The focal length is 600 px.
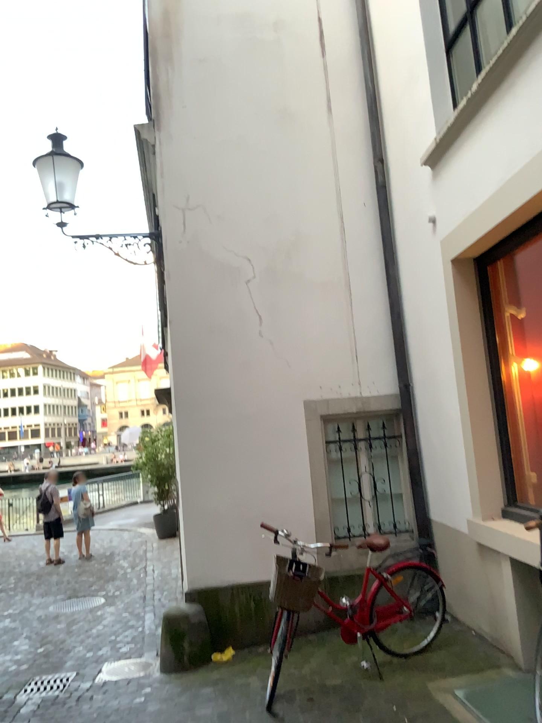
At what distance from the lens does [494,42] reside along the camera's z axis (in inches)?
163

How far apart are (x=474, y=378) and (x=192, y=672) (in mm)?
3024

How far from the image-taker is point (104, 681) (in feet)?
14.8

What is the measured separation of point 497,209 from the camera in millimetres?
3705

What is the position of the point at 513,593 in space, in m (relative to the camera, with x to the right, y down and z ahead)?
(1.57, 1.54, 3.88)

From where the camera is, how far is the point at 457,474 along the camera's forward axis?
468 centimetres

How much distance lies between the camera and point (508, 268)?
4477 millimetres

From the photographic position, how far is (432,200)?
472cm

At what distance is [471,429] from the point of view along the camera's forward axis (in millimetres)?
4465

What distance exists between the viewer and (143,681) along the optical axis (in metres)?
4.44

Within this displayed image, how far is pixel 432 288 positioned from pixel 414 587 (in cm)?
229

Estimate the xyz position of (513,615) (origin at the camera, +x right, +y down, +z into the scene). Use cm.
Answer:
(156, 168, 387)

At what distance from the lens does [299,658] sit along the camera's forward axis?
14.5 ft

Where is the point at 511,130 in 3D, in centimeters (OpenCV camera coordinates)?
(137, -127, 344)
